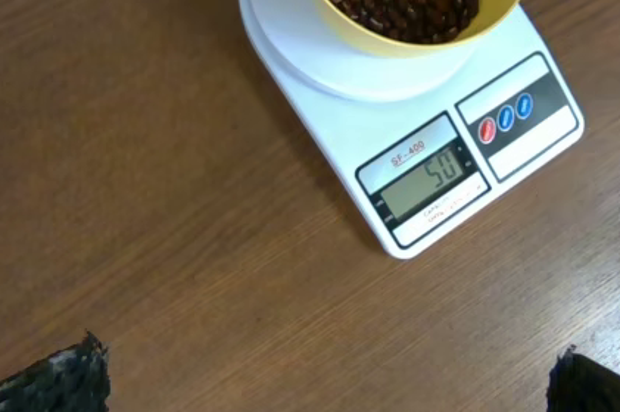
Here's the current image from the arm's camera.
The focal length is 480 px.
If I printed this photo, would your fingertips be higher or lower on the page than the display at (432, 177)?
lower
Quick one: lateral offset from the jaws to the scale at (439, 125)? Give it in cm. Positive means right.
6.1
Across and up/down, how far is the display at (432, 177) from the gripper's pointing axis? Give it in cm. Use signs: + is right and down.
[5.7, 3.7]
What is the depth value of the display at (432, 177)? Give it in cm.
28.3
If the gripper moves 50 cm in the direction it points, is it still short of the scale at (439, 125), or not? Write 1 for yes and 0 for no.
0
